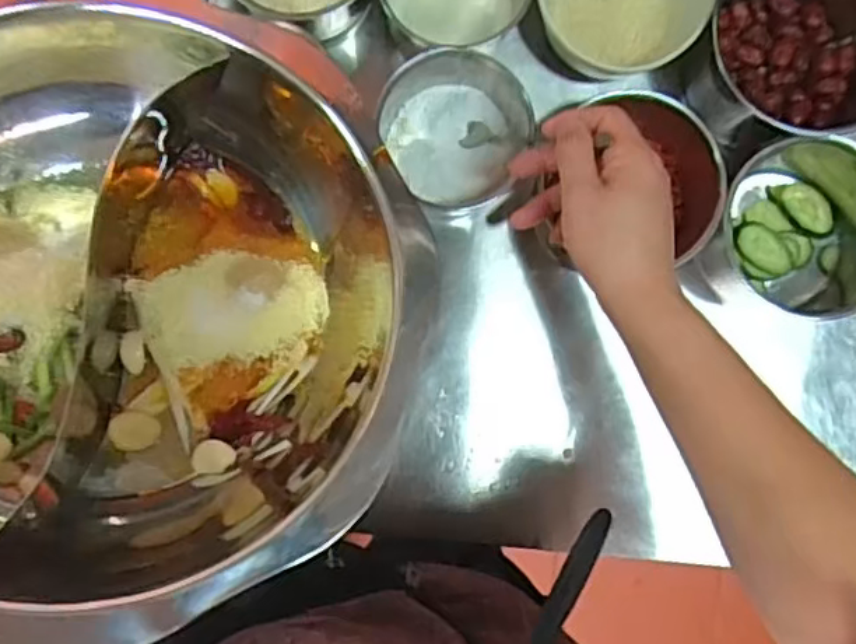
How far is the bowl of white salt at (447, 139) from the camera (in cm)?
64.3
